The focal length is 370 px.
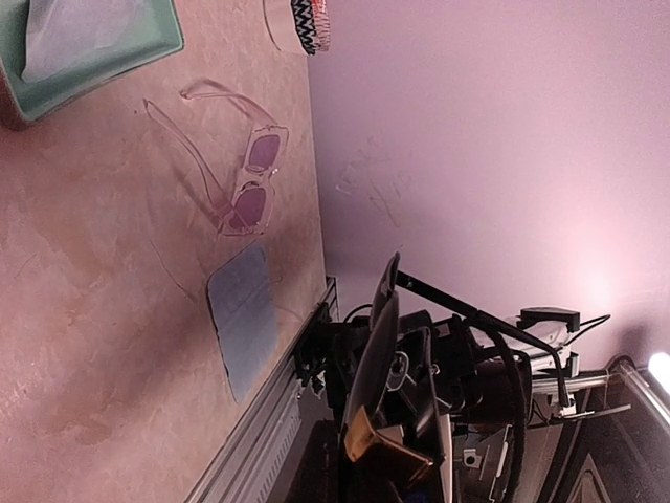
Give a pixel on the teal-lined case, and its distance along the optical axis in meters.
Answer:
(126,65), 0.188 meters

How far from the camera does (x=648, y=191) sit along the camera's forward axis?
24.54 inches

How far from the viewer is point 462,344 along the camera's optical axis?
0.234m

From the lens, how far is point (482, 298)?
0.760m

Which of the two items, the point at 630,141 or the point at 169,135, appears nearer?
the point at 169,135

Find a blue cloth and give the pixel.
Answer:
[243,327]

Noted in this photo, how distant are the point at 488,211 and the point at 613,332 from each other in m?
0.460

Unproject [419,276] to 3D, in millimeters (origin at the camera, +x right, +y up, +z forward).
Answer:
(177, -51, 777)

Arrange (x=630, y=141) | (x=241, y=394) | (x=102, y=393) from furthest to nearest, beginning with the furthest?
(x=630, y=141)
(x=241, y=394)
(x=102, y=393)

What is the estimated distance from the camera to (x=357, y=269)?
0.800 m

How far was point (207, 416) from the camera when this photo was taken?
287mm

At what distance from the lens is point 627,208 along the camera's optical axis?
0.644m

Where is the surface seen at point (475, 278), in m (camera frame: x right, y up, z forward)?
(0.298, -0.055, 0.753)

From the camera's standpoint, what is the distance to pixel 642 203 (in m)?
0.633

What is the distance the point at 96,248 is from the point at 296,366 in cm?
39.4

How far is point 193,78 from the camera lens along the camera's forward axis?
0.281 meters

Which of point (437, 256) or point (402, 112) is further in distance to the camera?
point (437, 256)

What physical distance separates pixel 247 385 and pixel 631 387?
0.855 m

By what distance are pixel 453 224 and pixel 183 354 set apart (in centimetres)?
60.9
